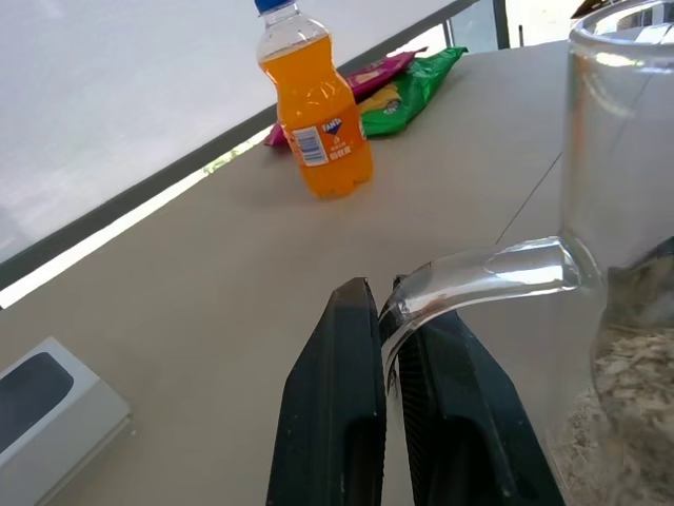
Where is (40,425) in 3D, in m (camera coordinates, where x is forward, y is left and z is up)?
(0.201, 0.146, -0.084)

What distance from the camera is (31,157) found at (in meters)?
0.541

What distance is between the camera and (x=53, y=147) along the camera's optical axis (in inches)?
21.87

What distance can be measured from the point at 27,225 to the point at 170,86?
0.958 feet

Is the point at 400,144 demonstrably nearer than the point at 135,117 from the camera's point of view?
Yes

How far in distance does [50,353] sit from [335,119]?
0.866 ft

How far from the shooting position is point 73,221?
1.939 ft

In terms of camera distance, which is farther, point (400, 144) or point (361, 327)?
point (400, 144)

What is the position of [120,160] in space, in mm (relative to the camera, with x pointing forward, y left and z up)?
(622, 329, 143)

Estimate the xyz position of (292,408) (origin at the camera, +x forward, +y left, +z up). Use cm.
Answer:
(6.4, 0.7, -2.4)

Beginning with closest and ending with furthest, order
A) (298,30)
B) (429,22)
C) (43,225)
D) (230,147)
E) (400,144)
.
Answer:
(298,30), (400,144), (43,225), (230,147), (429,22)

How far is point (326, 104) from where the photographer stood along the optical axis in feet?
1.117

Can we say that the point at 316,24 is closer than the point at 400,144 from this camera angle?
Yes

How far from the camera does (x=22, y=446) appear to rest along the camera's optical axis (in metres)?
0.194

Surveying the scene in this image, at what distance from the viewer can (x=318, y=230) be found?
0.345 m

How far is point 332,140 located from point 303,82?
2.04 inches

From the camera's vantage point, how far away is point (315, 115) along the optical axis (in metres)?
0.342

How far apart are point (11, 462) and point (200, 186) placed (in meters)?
0.389

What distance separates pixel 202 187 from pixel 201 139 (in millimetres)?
228

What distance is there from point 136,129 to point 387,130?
405mm

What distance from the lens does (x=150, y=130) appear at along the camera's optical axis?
0.645 m

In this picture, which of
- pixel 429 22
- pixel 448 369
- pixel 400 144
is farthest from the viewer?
pixel 429 22

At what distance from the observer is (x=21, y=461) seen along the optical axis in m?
0.194
